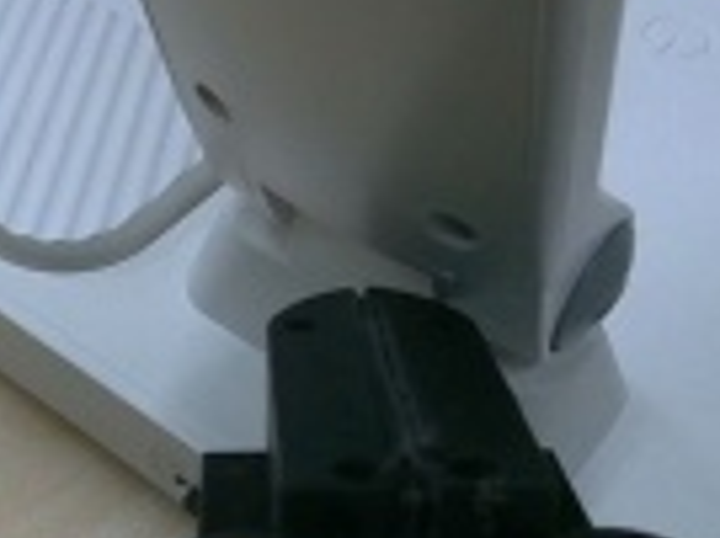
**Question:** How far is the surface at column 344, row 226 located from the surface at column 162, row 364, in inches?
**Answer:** Straight line: 1.3 in.

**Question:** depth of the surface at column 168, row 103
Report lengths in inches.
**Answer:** That's 5.7 in.

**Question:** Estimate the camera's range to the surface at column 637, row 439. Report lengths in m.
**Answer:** It's 0.120 m away.

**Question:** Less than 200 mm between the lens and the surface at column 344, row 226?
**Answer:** Yes

